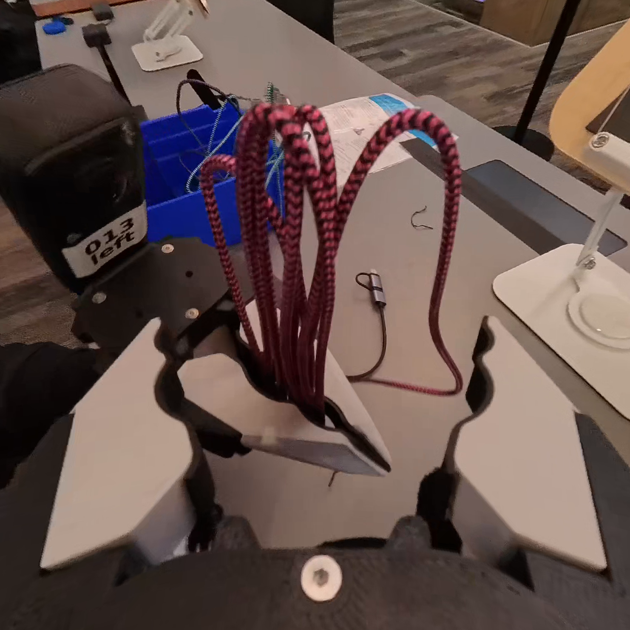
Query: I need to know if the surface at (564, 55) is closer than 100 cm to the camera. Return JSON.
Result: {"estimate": false}
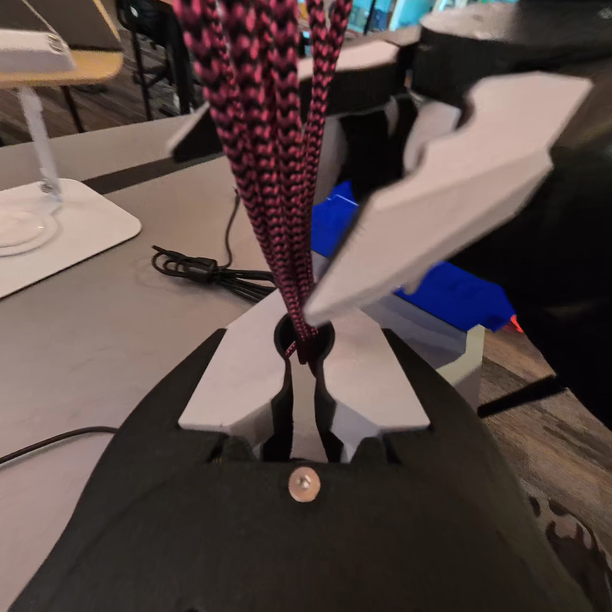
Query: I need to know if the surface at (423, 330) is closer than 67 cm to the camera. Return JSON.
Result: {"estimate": true}
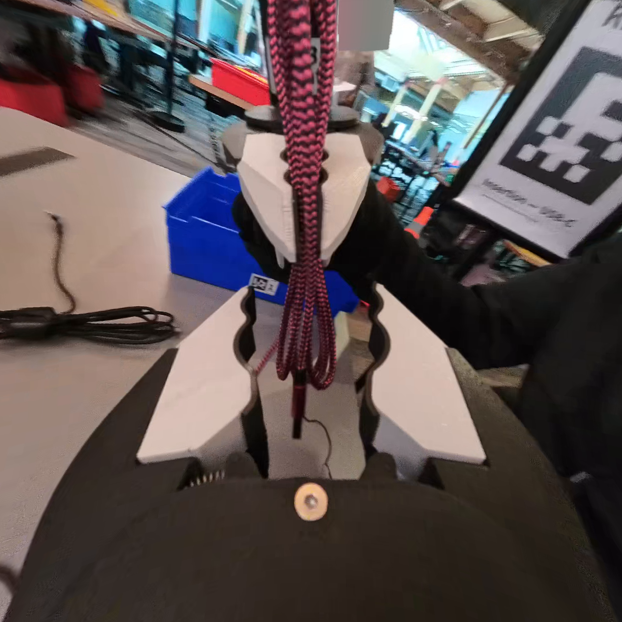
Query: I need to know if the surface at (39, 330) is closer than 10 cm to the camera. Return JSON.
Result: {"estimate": false}
